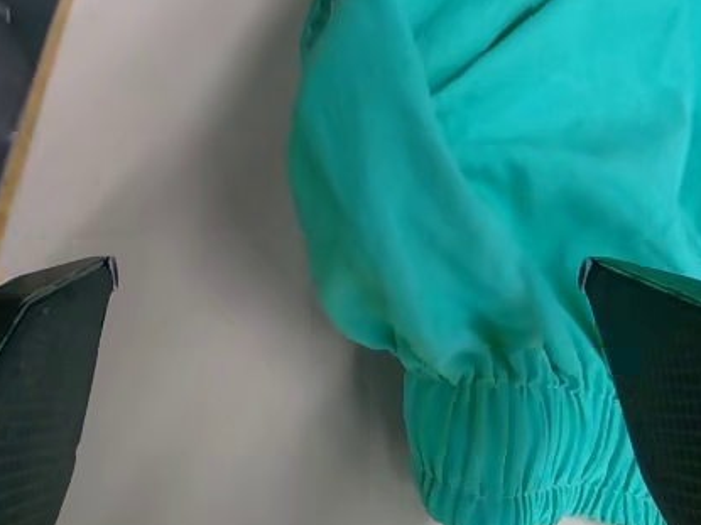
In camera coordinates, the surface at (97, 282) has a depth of 92 mm.
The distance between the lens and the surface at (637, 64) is 152 mm.
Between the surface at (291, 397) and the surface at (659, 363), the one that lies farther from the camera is the surface at (291, 397).
